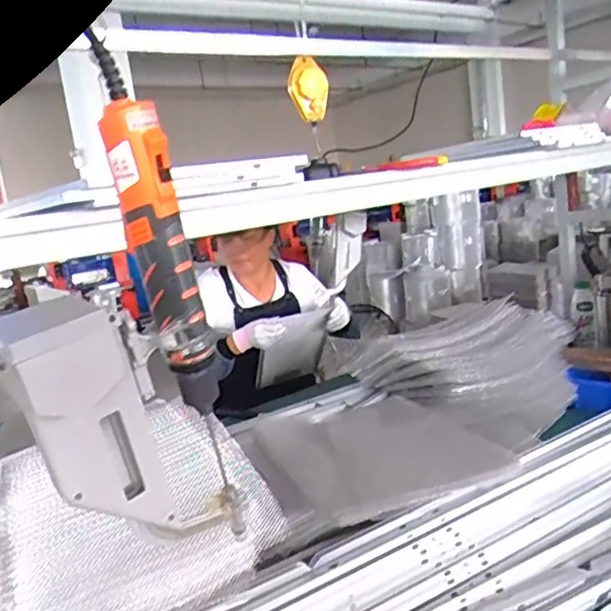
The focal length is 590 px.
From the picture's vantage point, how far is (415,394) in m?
1.136

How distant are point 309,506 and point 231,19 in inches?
40.97

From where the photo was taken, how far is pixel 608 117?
3.414ft

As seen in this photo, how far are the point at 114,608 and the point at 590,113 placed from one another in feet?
3.590

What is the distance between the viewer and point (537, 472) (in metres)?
0.791

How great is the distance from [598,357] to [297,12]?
0.926 meters

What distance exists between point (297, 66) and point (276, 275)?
629 mm

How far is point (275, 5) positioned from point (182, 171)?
2.423 feet

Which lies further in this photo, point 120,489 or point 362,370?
point 362,370

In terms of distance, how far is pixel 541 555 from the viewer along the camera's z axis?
694mm

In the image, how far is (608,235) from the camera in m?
2.415

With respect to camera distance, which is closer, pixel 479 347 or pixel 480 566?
pixel 480 566

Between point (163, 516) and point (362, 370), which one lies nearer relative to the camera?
point (163, 516)

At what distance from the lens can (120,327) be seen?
0.367 meters

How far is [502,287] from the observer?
253.5 centimetres

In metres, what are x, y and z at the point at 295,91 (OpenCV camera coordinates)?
(-0.020, -0.449, 1.228)

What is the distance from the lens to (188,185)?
649 mm

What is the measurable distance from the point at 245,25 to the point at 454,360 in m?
0.831

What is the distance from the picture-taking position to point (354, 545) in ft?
2.197

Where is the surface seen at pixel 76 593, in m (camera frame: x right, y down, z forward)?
(-0.201, 0.253, 0.515)

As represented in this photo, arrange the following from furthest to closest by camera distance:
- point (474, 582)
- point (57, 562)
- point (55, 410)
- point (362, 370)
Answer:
point (362, 370) > point (474, 582) > point (57, 562) > point (55, 410)

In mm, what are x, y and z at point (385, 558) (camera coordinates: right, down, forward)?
(91, 287, 666)

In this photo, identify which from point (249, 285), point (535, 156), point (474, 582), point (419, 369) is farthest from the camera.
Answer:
point (249, 285)
